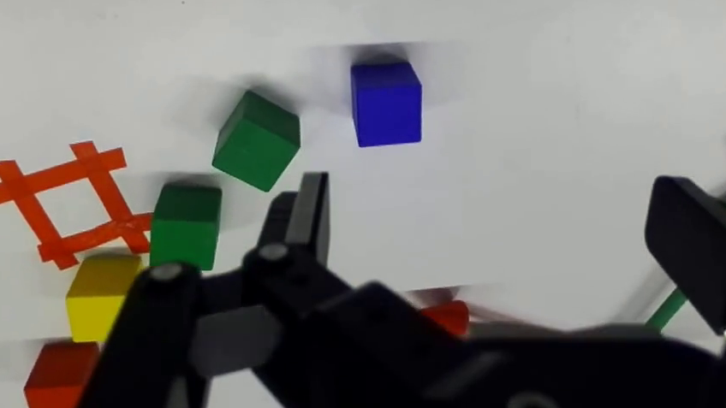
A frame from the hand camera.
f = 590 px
A grasp on the blue cube at pixel (387, 105) requires a jaw opening of about 5.2cm.
The yellow cube at pixel (105, 298) has a depth from the camera of 47.7cm.
distance from the yellow cube at pixel (105, 298) to the blue cube at pixel (387, 105) is roughly 27.9cm
The blue cube at pixel (387, 105) appears at a camera distance of 43.9cm.
